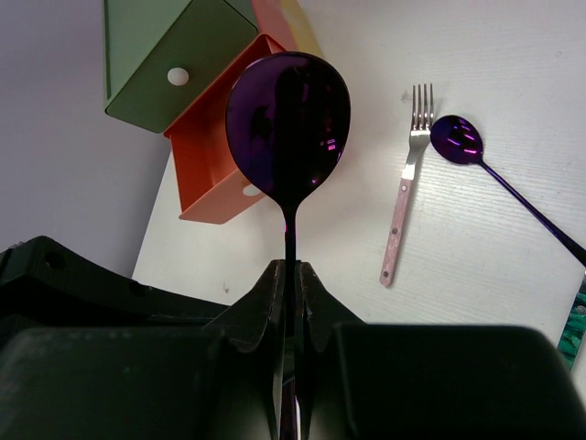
Camera-to-surface at (226, 289) range? A rough figure will do.
Answer: 539 millimeters
Work out how far the surface at (429, 265) is from the camera's viewpoint. A rough figure will do.
Answer: 354 millimeters
checking depth order, the surface at (344, 178) or the surface at (188, 57) nearer the camera?
Answer: the surface at (188, 57)
Give me the range from the camera to the surface at (514, 135). A rough figure will do.
Answer: 329 millimeters
Between the surface at (546, 179) and the surface at (505, 28), which is at greater depth?
Answer: the surface at (505, 28)
